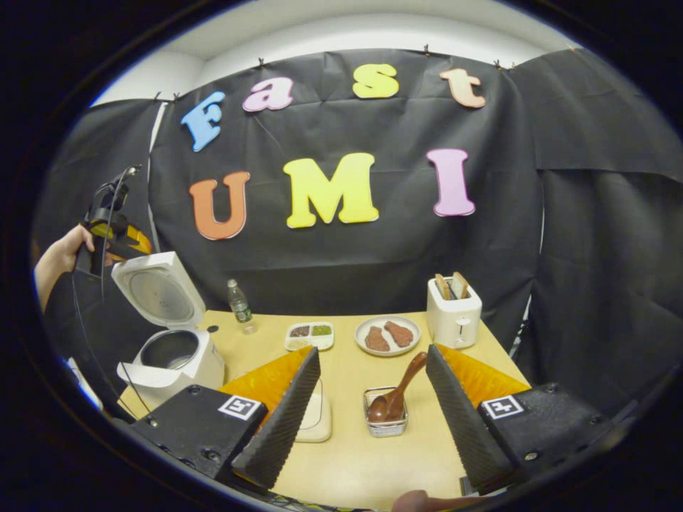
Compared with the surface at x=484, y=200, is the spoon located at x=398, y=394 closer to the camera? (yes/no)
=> yes
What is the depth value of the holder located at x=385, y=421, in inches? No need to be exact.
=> I'd say 11 inches.
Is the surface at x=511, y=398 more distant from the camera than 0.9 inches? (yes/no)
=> yes
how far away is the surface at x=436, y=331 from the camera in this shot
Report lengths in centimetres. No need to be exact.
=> The depth is 55 centimetres.
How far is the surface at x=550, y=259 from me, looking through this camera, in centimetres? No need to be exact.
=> It's 68 centimetres away.
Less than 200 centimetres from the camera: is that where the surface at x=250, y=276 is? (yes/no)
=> yes
